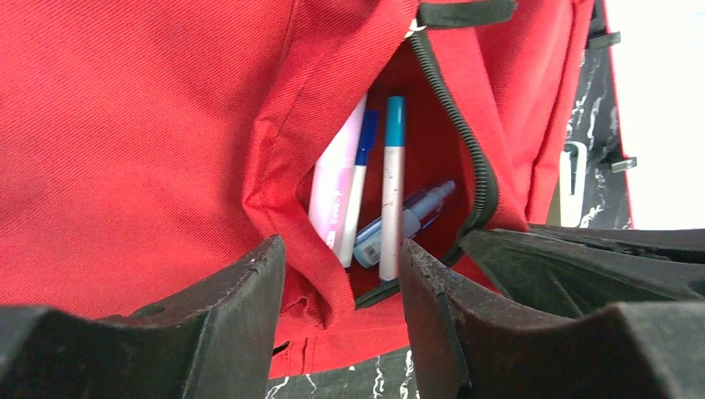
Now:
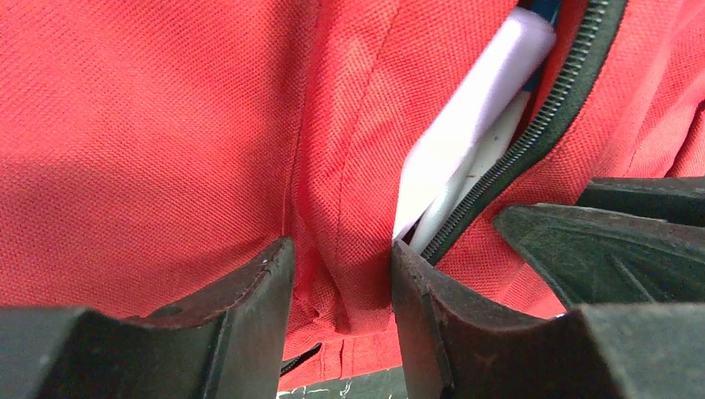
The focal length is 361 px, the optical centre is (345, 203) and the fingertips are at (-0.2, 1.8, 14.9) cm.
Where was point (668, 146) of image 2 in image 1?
[522, 190]
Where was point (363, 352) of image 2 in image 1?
[323, 351]
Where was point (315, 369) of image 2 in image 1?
[282, 365]
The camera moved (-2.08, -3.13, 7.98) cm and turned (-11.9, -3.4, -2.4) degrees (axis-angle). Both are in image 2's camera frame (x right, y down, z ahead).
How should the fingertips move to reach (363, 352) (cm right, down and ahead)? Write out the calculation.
Same point in image 1: (323, 351)
Lens distortion: small
Without the rotation = (323, 351) rotated by (11.9, 3.4, 2.4) degrees = (341, 268)
Disparity in y = 268 - 352 = -84 px
Pixels from centre = 268 - 203 = 65 px
Depth = (focal length * move down - pixels from centre * move ahead) / disparity = (361 * (-3.13) - 65 * 7.98) / (-84) = (-1129.93 - 518.7) / (-84) = -1648.63 / (-84) = 19.6 cm
Right of the camera = (x - centre x) * depth / focal length = (363 - 345) * 19.6 / 361 = 1.0 cm
Down from the camera = (y - centre y) * depth / focal length = (352 - 203) * 19.6 / 361 = 8.1 cm
From the fingertips = (right, down, depth) - fingertips = (1.0, 8.1, 19.6) - (-0.2, 1.8, 14.9) = (1.2, 6.3, 4.7) cm
Would the fingertips close on that exact spot? no
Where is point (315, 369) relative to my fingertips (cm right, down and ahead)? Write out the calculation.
Same point in image 1: (282, 365)
Lens distortion: small
Without the rotation = (282, 365) rotated by (11.9, 3.4, 2.4) degrees = (303, 278)
Disparity in y = 278 - 369 = -91 px
Pixels from centre = 278 - 203 = 75 px
Depth = (focal length * move down - pixels from centre * move ahead) / disparity = (361 * (-3.13) - 75 * 7.98) / (-91) = (-1129.93 - 598.5) / (-91) = -1728.43 / (-91) = 19.0 cm
Right of the camera = (x - centre x) * depth / focal length = (315 - 345) * 19.0 / 361 = -1.6 cm
Down from the camera = (y - centre y) * depth / focal length = (369 - 203) * 19.0 / 361 = 8.7 cm
From the fingertips = (right, down, depth) - fingertips = (-1.6, 8.7, 19.0) - (-0.2, 1.8, 14.9) = (-1.4, 6.9, 4.1) cm
Would the fingertips close on that exact spot? no
